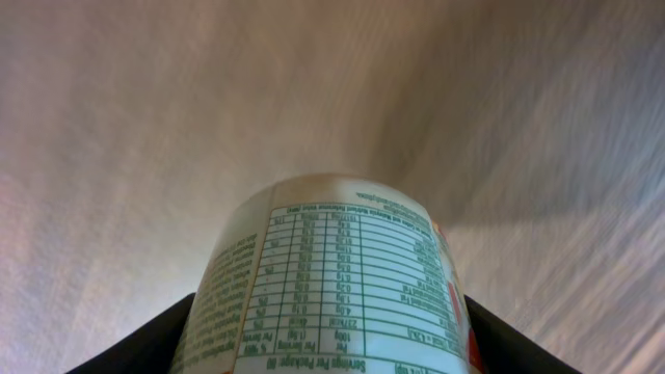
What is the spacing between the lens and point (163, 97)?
18.4cm

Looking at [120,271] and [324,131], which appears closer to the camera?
[324,131]

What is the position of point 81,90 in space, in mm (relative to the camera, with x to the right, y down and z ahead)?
(-152, -58, 205)

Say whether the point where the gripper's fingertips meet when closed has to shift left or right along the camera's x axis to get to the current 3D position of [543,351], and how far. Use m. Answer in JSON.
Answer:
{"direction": "right", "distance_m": 0.040}

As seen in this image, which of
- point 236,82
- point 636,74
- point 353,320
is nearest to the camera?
point 353,320

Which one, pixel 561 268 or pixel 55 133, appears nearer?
pixel 561 268

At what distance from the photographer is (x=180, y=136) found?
18.4 cm

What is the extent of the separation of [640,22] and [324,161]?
0.402ft

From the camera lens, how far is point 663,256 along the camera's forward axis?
11.7 cm

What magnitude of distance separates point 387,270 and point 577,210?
99 millimetres

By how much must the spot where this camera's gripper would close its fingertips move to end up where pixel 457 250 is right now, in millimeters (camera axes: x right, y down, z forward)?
(54, -8, 46)

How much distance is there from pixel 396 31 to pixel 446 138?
4.9 centimetres

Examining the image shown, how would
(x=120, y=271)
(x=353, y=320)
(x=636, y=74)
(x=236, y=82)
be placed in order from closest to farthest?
(x=353, y=320) < (x=636, y=74) < (x=236, y=82) < (x=120, y=271)

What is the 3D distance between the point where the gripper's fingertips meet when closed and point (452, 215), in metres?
0.072

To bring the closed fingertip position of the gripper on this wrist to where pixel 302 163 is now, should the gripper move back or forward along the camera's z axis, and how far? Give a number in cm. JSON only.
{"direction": "forward", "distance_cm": 6.5}

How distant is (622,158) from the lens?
118mm

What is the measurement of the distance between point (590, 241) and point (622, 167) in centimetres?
2.9

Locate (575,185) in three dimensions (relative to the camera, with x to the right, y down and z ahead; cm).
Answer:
(9.1, 0.0, 12.3)

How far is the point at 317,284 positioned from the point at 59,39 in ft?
0.796

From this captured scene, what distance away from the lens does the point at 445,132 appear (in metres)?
0.137

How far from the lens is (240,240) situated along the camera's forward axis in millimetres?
79

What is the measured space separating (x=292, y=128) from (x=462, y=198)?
0.269 feet

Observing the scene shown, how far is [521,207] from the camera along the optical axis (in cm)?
13.0

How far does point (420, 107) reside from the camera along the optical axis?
5.47 inches

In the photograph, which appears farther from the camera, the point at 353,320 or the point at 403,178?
the point at 403,178

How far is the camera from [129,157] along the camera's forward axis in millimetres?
198

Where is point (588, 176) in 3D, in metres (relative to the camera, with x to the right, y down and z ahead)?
(0.094, -0.003, 0.122)
